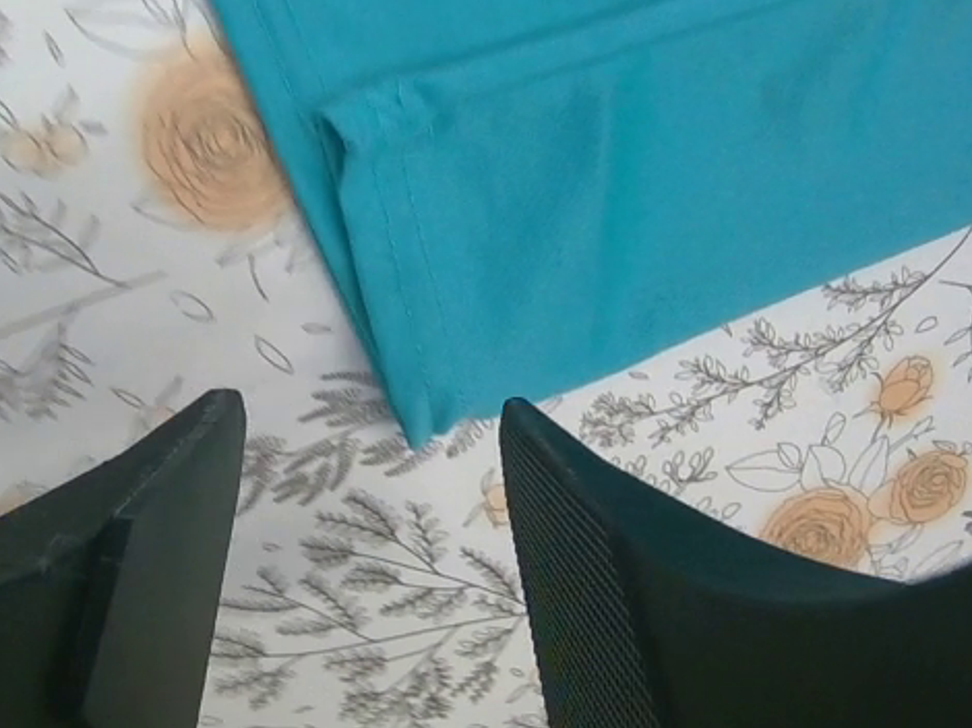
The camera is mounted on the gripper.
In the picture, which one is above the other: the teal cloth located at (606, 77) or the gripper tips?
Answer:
The teal cloth located at (606, 77).
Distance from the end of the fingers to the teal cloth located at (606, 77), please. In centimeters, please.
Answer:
Approximately 10.8cm.
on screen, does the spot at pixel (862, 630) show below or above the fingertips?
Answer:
Below.
